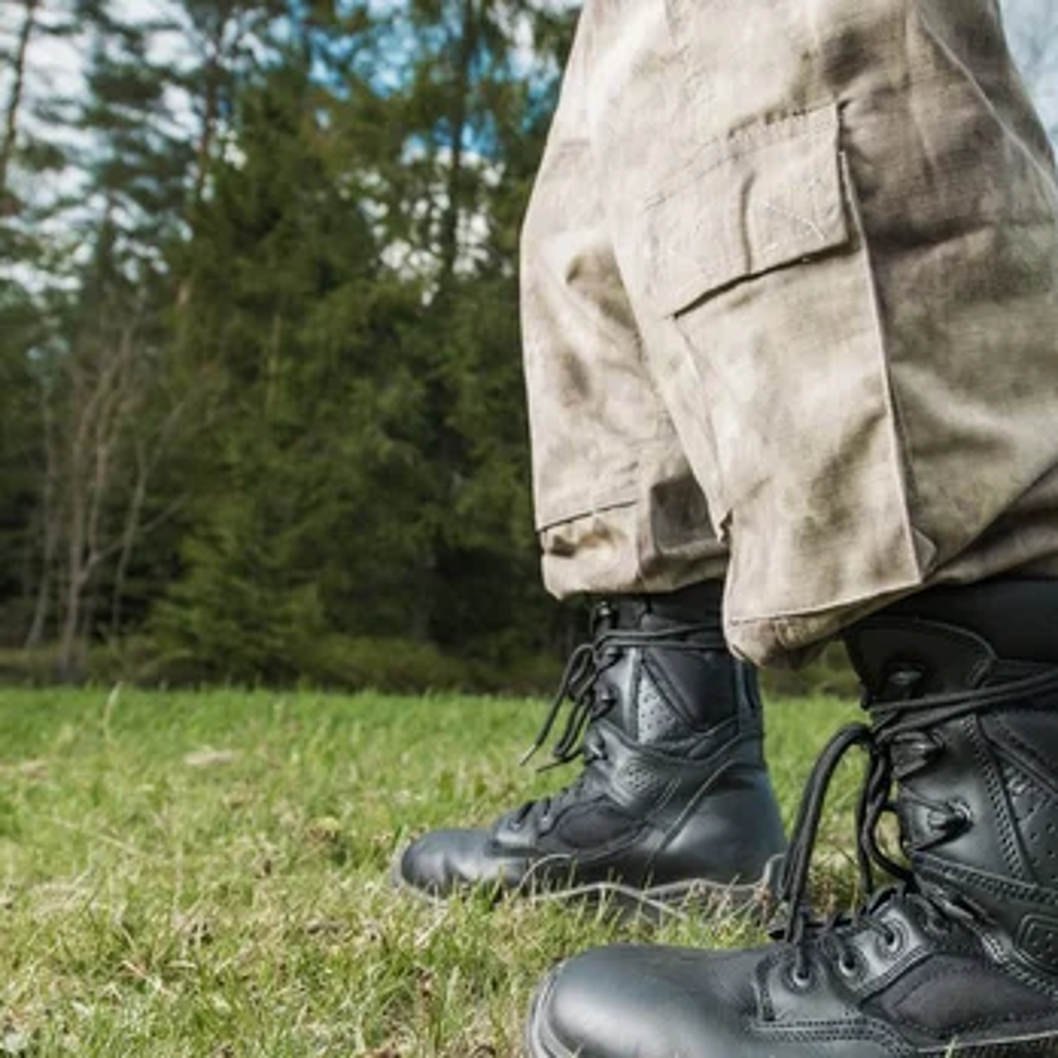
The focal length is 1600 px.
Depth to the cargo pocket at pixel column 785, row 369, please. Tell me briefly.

The cargo pocket at pixel column 785, row 369 is at a depth of 63.9 cm.

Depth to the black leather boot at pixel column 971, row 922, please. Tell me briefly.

The black leather boot at pixel column 971, row 922 is at a depth of 65.1 cm.

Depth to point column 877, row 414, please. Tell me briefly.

Point column 877, row 414 is at a depth of 62.0 cm.

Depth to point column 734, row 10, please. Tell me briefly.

Point column 734, row 10 is at a depth of 65.8 cm.

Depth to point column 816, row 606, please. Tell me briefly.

Point column 816, row 606 is at a depth of 63.7 cm.

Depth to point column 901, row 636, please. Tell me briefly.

Point column 901, row 636 is at a depth of 64.6 cm.

